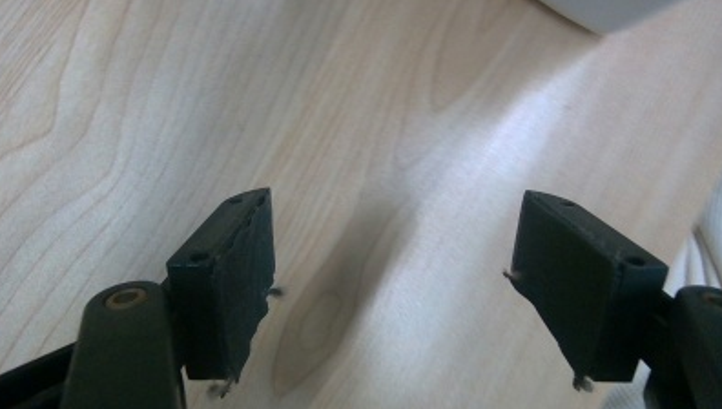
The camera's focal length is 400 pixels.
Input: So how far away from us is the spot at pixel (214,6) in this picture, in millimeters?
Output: 148
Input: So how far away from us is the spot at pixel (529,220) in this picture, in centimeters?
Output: 9.6
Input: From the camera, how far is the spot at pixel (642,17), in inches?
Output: 5.5
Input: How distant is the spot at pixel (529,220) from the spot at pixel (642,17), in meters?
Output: 0.102
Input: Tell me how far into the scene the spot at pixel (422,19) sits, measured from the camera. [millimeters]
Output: 158
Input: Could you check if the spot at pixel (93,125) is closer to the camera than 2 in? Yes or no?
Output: No
